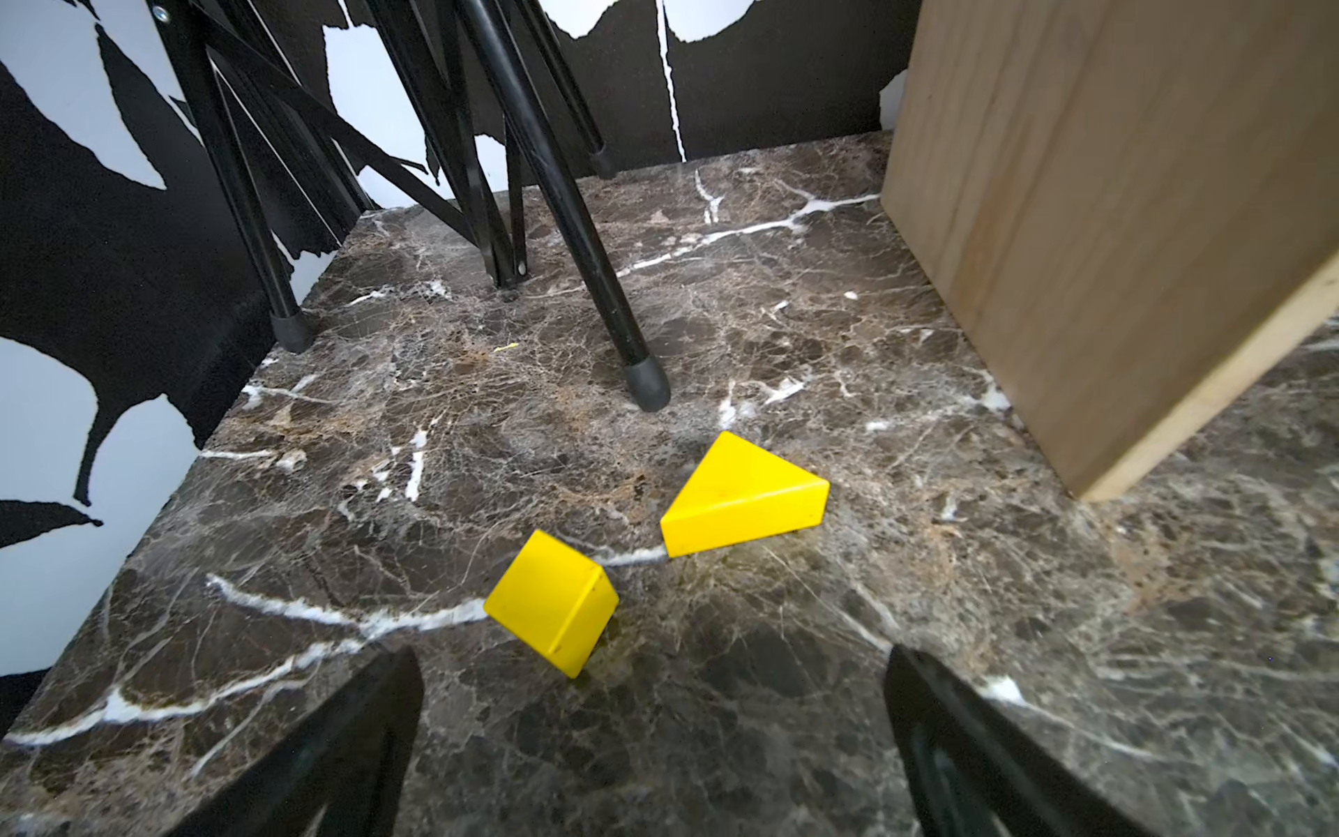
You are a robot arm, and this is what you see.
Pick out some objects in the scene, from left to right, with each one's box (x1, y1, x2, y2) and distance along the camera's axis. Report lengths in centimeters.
yellow cube: [484, 530, 619, 678]; 14.2 cm
yellow triangular block: [661, 432, 830, 557]; 15.7 cm

